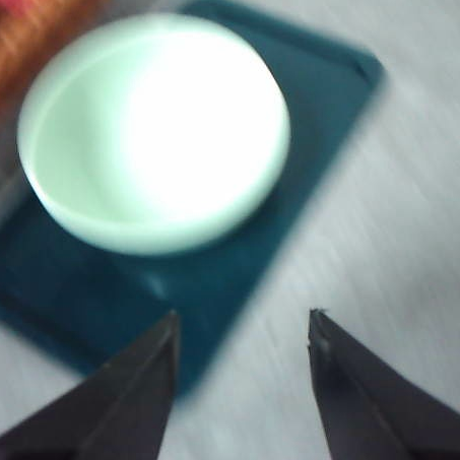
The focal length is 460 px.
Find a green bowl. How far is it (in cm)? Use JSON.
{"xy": [153, 138], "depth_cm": 28.9}
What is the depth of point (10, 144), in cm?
31.2
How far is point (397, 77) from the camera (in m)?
0.31
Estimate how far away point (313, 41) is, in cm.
31.7
